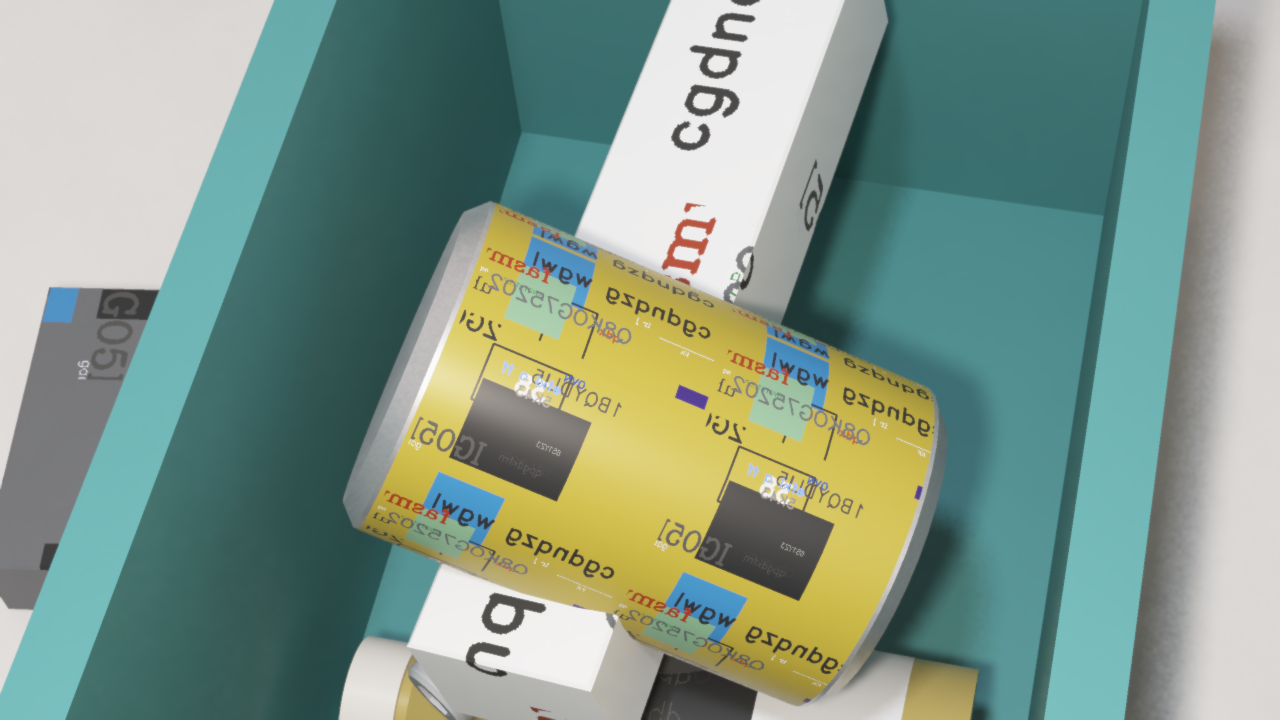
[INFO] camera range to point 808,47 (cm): 54.6
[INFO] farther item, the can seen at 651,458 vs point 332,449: point 332,449
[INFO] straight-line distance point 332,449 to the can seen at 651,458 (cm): 12.6
